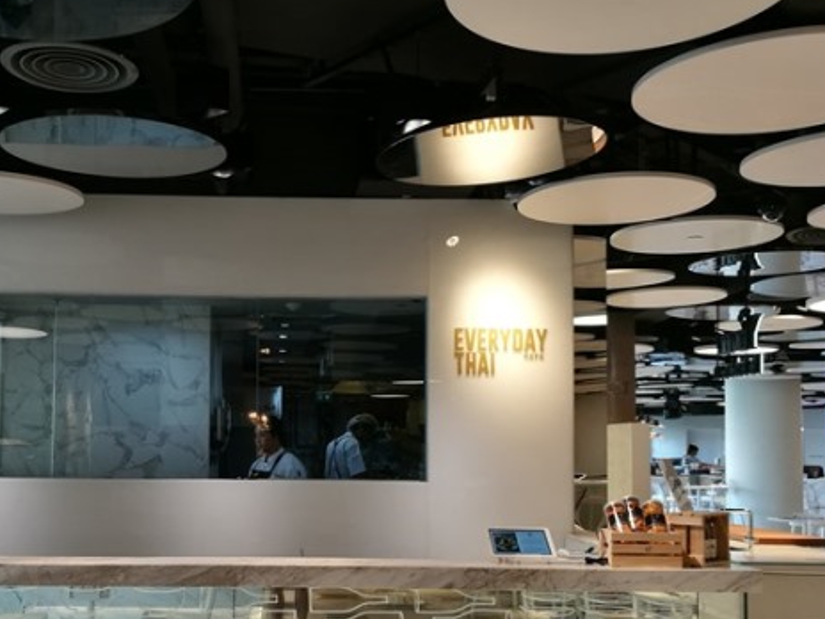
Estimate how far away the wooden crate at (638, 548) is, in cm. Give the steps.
Edge pixels: (600, 546), (687, 549)
Real size ≈ 33.9 cm
Apparent size = √((687 - 600)² + (549 - 546)²) = 87 px
Focal length ≈ 1000 px
Distance = focal length × real size / apparent size = 1000 × 33.9 / 87 = 389.7 cm
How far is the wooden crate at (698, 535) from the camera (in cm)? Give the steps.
Edge pixels: (669, 529), (729, 529)
Real size ≈ 23.7 cm
Apparent size = 729 - 669 = 60 px
Distance = focal length × real size / apparent size = 1000 × 23.7 / 60 = 395.0 cm
